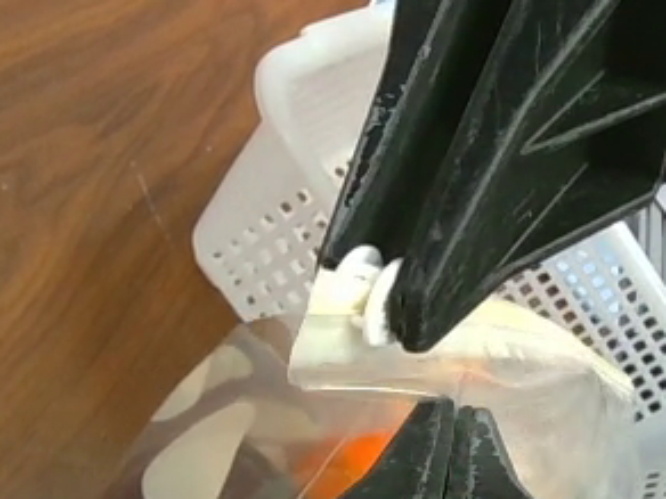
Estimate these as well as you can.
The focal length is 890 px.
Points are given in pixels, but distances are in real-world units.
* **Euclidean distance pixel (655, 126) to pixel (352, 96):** 31 centimetres
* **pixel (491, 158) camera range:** 14 centimetres
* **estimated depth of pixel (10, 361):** 34 centimetres
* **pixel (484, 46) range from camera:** 16 centimetres
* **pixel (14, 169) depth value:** 38 centimetres
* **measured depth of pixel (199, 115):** 48 centimetres
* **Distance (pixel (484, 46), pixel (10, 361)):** 24 centimetres
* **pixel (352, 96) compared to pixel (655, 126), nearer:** pixel (655, 126)
